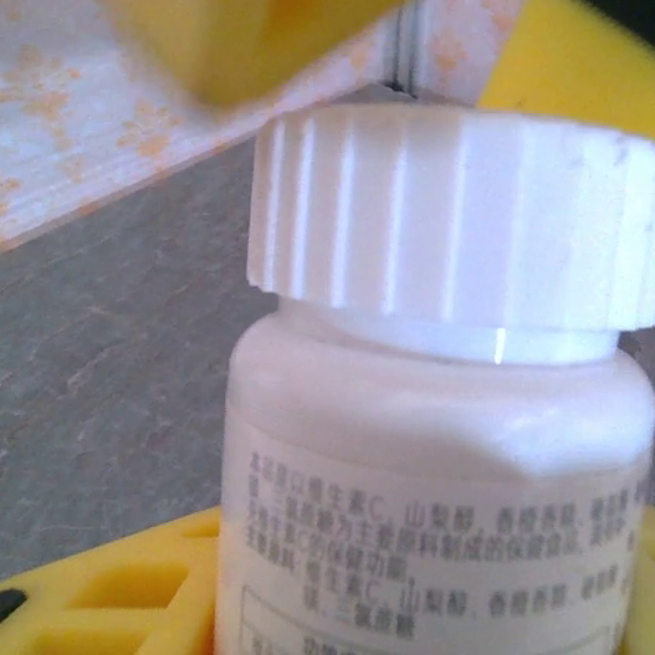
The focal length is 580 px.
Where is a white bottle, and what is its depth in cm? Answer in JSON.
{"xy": [440, 412], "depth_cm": 4.8}
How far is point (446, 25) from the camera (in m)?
0.681
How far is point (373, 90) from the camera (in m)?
0.692
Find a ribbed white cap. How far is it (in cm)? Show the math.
Position in the image: (449, 214)
Edge pixels: (450, 323), (474, 111)
Apparent size = sqrt((474 - 450)^2 + (323 - 111)^2) = 213 px
Real size ≈ 1.7 cm
Distance from the camera = focal length * real size / apparent size = 580 * 1.7 / 213 = 4.6 cm
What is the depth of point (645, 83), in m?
0.110
